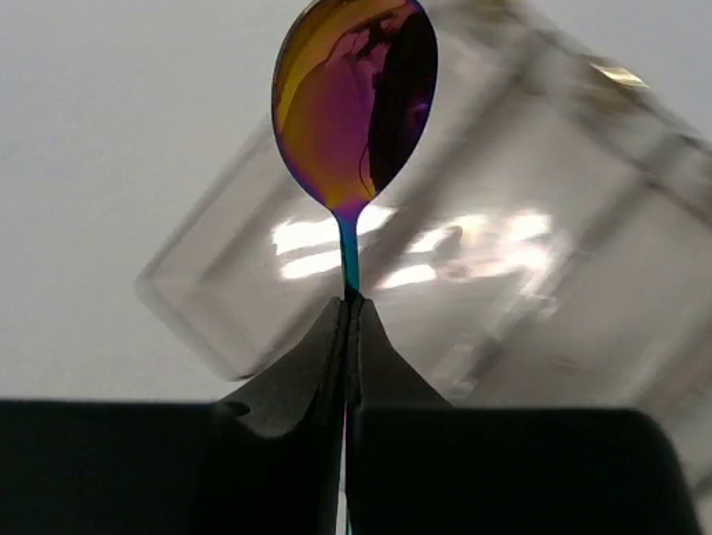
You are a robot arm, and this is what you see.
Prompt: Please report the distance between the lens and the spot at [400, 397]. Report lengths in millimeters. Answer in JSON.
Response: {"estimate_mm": 81}

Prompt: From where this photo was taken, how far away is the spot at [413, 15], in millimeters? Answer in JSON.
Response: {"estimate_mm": 117}

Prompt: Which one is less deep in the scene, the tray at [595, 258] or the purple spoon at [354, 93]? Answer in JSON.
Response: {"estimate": "purple spoon"}

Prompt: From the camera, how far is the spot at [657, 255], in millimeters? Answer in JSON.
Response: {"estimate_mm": 287}

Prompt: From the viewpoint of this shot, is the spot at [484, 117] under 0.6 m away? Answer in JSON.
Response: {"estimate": true}

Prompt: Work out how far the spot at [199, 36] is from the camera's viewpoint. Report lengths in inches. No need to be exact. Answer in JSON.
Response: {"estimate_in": 14}

